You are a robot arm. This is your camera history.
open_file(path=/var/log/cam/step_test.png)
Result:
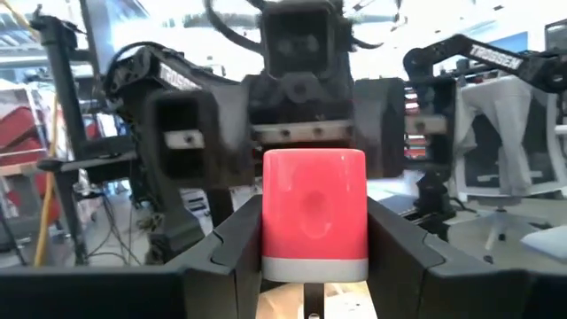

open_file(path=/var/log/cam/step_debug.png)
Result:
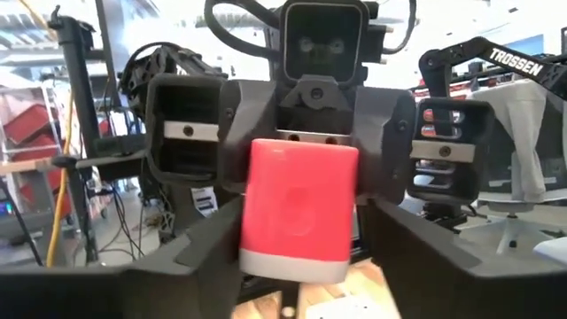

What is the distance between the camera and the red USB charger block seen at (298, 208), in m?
approximately 0.086 m
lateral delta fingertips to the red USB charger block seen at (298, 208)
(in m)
left 0.006 m
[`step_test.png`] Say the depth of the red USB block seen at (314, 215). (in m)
approximately 0.085 m
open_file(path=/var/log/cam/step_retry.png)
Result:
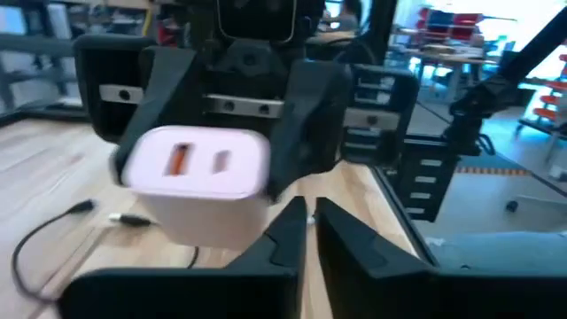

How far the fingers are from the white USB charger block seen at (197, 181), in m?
approximately 0.045 m
